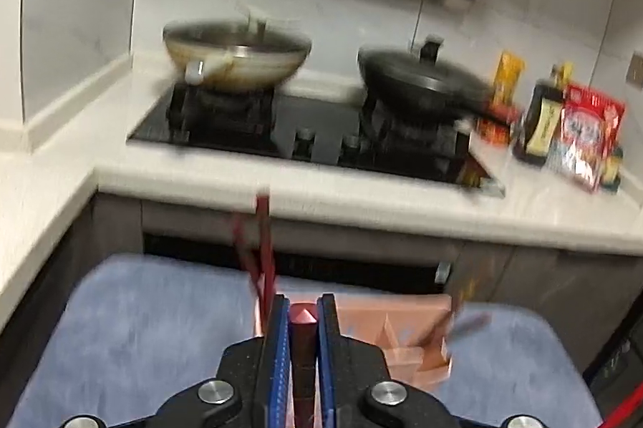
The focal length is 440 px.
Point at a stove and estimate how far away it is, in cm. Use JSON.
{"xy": [267, 122], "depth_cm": 93.7}
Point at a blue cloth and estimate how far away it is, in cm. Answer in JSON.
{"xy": [144, 329], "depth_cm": 47.6}
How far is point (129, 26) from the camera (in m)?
1.088
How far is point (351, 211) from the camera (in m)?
0.726
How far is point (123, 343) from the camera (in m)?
0.448
